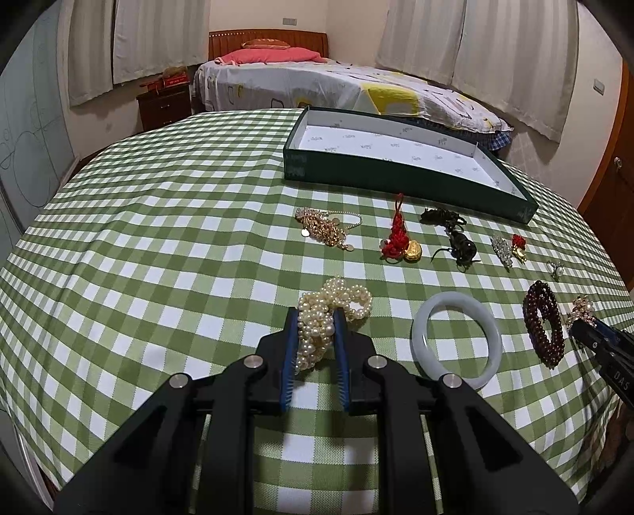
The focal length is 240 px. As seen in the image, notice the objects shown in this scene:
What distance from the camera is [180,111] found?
153.8 cm

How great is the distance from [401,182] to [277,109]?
0.337 meters

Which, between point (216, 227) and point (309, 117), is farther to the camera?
point (309, 117)

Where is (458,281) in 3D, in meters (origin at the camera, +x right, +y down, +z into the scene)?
(0.110, 0.019, 0.167)

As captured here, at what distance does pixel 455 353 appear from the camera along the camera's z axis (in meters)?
0.126

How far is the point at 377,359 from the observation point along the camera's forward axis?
0.254 feet

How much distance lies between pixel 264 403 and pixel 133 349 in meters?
0.106

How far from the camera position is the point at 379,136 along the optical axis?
36.6 cm

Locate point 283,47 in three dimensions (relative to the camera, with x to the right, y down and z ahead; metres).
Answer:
(-0.291, -1.846, 1.562)

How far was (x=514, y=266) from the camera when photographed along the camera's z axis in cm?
18.5

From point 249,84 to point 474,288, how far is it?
1.163 meters

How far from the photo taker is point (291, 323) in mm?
104

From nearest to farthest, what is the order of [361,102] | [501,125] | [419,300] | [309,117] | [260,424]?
[260,424], [419,300], [309,117], [361,102], [501,125]

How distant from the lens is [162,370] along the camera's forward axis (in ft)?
0.343

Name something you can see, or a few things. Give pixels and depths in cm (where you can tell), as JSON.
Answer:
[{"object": "red knot charm", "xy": [398, 238], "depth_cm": 18.0}, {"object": "pearl bracelet", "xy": [318, 317]}, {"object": "open green box", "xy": [400, 159]}, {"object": "gold chain", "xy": [325, 230]}]

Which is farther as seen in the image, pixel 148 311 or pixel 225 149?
pixel 225 149

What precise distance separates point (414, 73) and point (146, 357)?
86.81 inches

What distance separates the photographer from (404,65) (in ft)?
4.800
